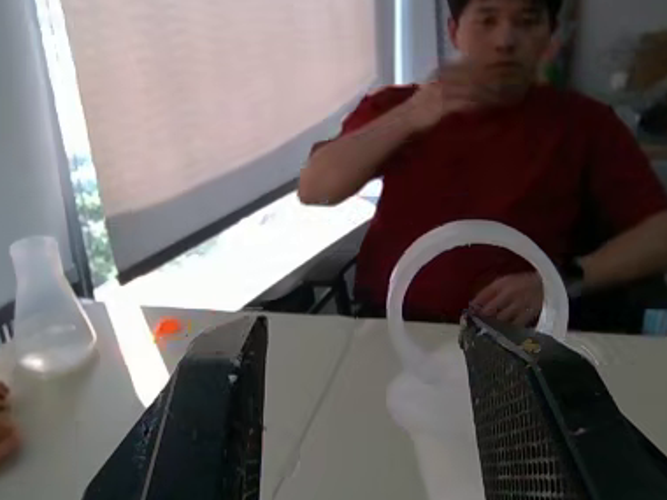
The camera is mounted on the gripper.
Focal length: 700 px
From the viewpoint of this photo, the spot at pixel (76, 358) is 71.9 cm away.
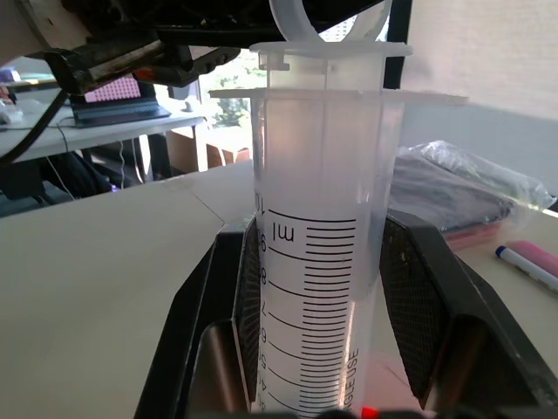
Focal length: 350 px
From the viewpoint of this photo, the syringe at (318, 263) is 8.3 cm away.
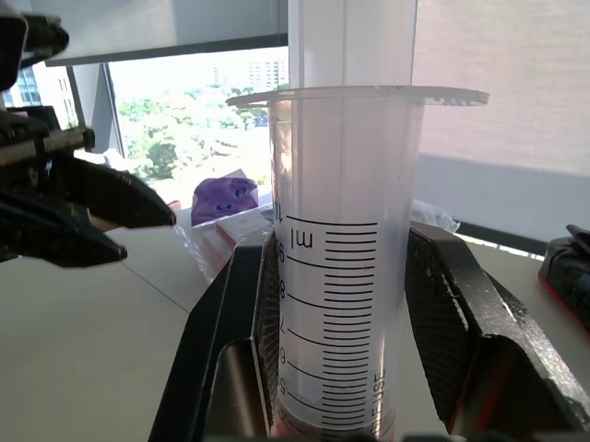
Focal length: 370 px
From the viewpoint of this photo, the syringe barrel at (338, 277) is 8.2 cm away.
